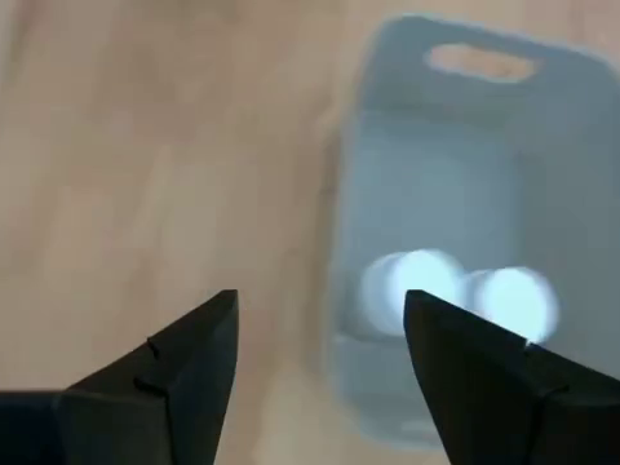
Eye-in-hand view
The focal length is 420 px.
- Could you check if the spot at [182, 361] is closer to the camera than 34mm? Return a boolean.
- False
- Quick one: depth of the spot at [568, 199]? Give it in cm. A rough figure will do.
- 24cm
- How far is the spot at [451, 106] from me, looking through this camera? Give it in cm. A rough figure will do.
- 27cm
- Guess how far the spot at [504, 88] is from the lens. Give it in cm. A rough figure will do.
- 24cm
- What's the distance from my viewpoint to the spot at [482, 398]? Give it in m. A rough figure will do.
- 0.07m
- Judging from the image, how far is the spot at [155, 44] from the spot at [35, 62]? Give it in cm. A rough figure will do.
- 7cm
